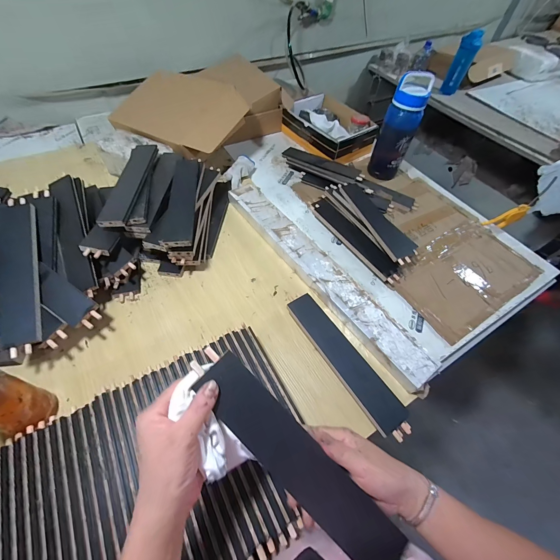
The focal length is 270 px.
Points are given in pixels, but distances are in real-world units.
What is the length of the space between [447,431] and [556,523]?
54.1 centimetres

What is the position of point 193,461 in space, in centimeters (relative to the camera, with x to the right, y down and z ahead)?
(-8.1, 17.0, 25.2)

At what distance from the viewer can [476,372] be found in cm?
148.4

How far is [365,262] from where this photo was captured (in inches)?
27.31

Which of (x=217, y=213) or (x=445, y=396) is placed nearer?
(x=217, y=213)

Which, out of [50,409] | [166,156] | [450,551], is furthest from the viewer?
[166,156]

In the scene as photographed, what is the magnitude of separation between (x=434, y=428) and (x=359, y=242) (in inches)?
44.59

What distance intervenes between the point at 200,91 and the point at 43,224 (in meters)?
0.60

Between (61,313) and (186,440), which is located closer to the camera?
(186,440)

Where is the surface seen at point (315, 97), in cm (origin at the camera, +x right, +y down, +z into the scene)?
(13.9, -70.9, 104.1)

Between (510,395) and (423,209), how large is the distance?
1.30 meters

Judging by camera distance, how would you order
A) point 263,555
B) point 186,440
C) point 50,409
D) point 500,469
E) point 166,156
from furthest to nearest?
point 500,469 → point 166,156 → point 50,409 → point 263,555 → point 186,440

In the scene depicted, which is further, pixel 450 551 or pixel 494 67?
pixel 494 67

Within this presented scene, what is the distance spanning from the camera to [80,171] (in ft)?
2.78

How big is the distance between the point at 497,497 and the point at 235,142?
6.259 ft

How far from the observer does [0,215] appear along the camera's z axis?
542mm

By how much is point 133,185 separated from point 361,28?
4.240 feet

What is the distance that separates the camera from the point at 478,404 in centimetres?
142.0

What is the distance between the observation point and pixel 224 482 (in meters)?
0.38

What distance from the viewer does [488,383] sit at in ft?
4.82

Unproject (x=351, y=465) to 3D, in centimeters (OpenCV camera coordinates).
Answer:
(7.7, 20.0, 28.9)

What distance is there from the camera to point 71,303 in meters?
0.50

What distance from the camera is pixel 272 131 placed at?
1.05 meters
